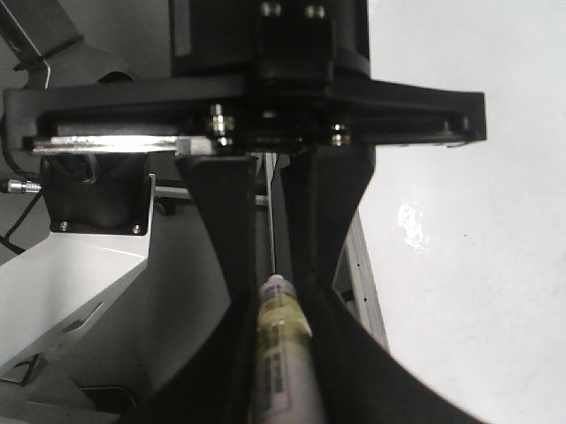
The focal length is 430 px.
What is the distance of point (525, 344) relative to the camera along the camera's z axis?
30.0 cm

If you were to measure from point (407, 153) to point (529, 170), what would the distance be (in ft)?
0.354

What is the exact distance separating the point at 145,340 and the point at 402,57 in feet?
3.313

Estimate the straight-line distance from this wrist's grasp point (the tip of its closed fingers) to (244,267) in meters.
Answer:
0.035

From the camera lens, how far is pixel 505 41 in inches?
16.69

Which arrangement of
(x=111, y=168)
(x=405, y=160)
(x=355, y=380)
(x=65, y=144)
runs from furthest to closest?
(x=405, y=160) → (x=111, y=168) → (x=65, y=144) → (x=355, y=380)

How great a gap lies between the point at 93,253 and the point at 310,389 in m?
0.419

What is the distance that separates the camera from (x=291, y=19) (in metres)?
0.114

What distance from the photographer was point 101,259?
444mm

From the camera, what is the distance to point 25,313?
42.2 centimetres

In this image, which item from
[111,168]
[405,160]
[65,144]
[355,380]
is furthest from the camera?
[405,160]

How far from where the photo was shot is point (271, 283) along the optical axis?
4.77 inches

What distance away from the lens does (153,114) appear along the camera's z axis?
0.126 meters

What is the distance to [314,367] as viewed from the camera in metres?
0.083

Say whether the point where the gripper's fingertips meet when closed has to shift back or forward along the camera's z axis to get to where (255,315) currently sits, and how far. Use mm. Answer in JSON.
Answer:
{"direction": "back", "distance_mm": 20}

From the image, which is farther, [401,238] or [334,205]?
[401,238]

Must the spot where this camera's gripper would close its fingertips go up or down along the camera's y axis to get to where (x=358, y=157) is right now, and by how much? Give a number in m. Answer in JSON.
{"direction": "up", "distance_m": 0.047}

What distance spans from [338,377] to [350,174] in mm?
80

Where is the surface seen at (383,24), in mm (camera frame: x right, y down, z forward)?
(117, -217, 529)

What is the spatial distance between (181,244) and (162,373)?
0.390m

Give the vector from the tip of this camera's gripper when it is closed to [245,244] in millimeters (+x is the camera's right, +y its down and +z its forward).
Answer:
(-15, -18, 30)

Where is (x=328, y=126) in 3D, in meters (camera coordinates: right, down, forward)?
(0.013, -0.024, 0.138)

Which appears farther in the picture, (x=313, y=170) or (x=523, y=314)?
(x=523, y=314)

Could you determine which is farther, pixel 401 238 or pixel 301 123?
pixel 401 238

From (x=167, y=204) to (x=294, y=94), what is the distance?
53.28 inches

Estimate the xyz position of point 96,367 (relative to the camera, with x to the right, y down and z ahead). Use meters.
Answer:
(-0.480, 0.416, 1.105)

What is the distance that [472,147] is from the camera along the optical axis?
391mm
